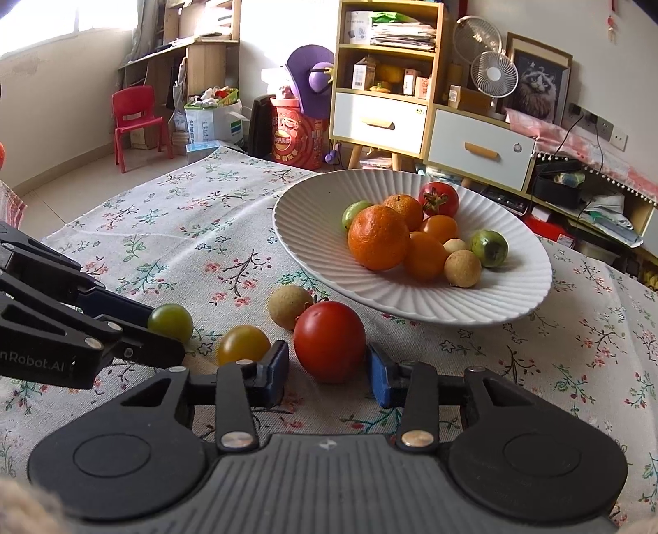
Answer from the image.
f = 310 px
Q: Which has the lower depth value, the bowl at x=513, y=304 or the yellow tomato at x=243, y=344?
A) the yellow tomato
B) the bowl
A: A)
Q: Between point x=182, y=177 and the red tomato at x=329, y=341, what's closest to the camera?
A) the red tomato at x=329, y=341
B) point x=182, y=177
A: A)
Q: Say the depth of point x=569, y=384.
A) 0.140 m
B) 0.073 m
A: A)
Q: For the log: distance between the yellow tomato at x=243, y=344 and the red tomato at x=329, y=341?
A) 0.037 m
B) 0.076 m
A: A)
Q: What's the distance to point x=175, y=114 from the camera position?
A) 1.402 m
B) 2.781 m
C) 1.975 m
A: A)
Q: farther from camera: point x=355, y=299 or point x=371, y=130?
A) point x=371, y=130
B) point x=355, y=299
A: A)
Q: Can you tell if point x=244, y=46 is more than 0.9 m away from the camera?
A) No
B) Yes
A: B)
